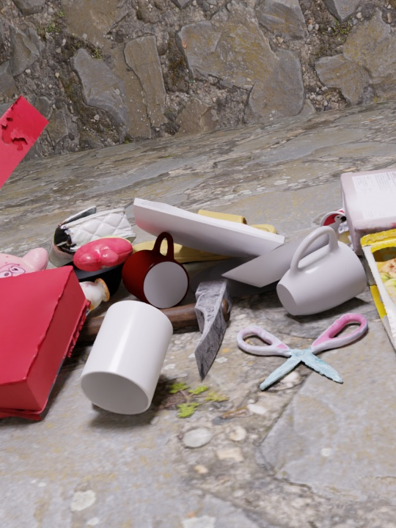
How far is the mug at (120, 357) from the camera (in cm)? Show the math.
Endpoints: (144, 302), (109, 412)
True size ≈ 12.0 cm
Size in the image = sqrt((144 - 109)^2 + (412 - 302)^2) = 115 px
Focal length ≈ 670 px
Distance = focal length * true size / size in the image = 670 * 12.0 / 115 = 69.9 cm
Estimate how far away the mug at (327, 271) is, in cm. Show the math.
Endpoints: (278, 298), (354, 252)
True size ≈ 10.6 cm
Size in the image = sqrt((354 - 278)^2 + (298 - 252)^2) = 89 px
Distance = focal length * true size / size in the image = 670 * 10.6 / 89 = 79.8 cm
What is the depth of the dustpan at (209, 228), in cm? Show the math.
Endpoints: (133, 209), (277, 247)
True size ≈ 21.4 cm
Size in the image = sqrt((277 - 133)^2 + (247 - 209)^2) = 149 px
Distance = focal length * true size / size in the image = 670 * 21.4 / 149 = 96.2 cm
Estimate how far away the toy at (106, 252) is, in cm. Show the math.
Endpoints: (72, 261), (132, 246)
True size ≈ 9.2 cm
Size in the image = sqrt((132 - 72)^2 + (261 - 246)^2) = 62 px
Distance = focal length * true size / size in the image = 670 * 9.2 / 62 = 99.4 cm
